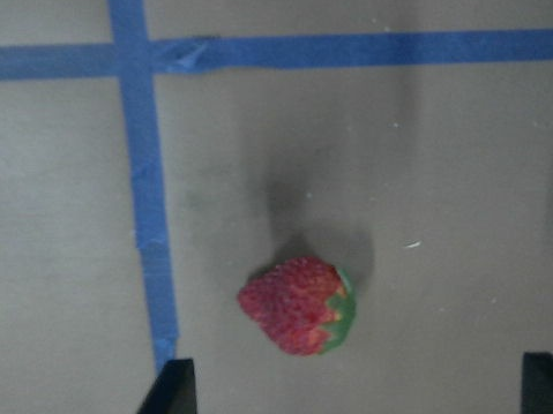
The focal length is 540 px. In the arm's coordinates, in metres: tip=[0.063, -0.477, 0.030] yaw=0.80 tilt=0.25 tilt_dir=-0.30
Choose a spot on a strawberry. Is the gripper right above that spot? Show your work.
Strawberry: pixel (298, 301)
Where the gripper would land: (348, 343)
Gap right in the picture ≈ -0.015 m
Gap up in the picture ≈ 0.016 m
Picture right, in the arm's axes = (cos(yaw), sin(yaw)) = (cos(0.80), sin(0.80)) = (0.697, 0.717)
Picture up, in the arm's axes = (-sin(yaw), cos(yaw)) = (-0.717, 0.697)
Move = gap right · picture right + gap up · picture up = -0.015 · (0.697, 0.717) + 0.016 · (-0.717, 0.697) = (-0.022, 0.000) m
Target = tip + move = (0.063, -0.477) + (-0.022, 0.000) = (0.041, -0.477) m
Length of the move = √((-0.022)² + 0.000²) = 0.022 m
Lined up (within 0.02 m)? 0.022 ≥ 0.02, so no
